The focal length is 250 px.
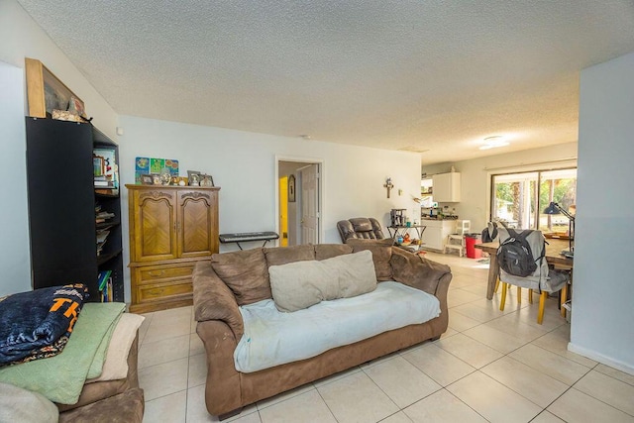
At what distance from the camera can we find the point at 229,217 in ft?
12.3

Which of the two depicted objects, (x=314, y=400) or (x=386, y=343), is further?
(x=386, y=343)

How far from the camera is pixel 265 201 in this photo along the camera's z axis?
399 cm

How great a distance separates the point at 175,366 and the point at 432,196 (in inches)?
272

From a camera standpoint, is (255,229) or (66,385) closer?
(66,385)

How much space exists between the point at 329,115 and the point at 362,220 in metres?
2.13

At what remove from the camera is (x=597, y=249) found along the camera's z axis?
203 centimetres

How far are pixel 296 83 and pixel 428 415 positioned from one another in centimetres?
272

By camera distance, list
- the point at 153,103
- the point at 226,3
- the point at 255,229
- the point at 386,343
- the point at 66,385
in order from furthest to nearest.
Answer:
the point at 255,229
the point at 153,103
the point at 386,343
the point at 226,3
the point at 66,385

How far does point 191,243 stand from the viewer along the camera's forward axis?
309 cm

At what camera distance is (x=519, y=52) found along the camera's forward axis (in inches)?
73.0

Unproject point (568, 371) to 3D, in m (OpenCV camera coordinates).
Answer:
(1.92, 1.22, 1.90)

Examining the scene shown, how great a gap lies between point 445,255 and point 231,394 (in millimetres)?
6010

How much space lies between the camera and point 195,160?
3518 millimetres

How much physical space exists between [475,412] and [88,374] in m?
2.09

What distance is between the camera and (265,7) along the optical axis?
143 cm

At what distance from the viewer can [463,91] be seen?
2512mm

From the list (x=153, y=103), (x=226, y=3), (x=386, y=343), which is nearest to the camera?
(x=226, y=3)

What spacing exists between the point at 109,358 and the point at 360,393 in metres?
1.48

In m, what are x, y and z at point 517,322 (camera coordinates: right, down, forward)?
(2.17, 1.20, 2.70)

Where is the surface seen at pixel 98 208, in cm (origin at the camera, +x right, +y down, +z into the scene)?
(-206, -3, 235)

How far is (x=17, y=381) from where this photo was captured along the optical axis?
3.08ft

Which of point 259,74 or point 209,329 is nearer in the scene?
point 209,329
